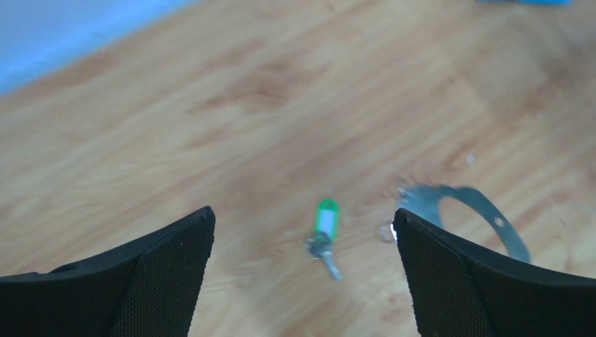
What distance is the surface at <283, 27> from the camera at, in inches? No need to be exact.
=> Estimated at 15 inches.
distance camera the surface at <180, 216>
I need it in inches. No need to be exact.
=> Roughly 13 inches from the viewpoint.
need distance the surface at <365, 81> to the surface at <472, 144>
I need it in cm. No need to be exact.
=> Approximately 14 centimeters.
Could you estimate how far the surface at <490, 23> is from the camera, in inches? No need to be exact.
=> I'd estimate 15 inches.
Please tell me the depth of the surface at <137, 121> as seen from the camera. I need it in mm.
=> Somewhere near 344 millimeters.
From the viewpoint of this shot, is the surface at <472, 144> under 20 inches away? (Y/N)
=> Y
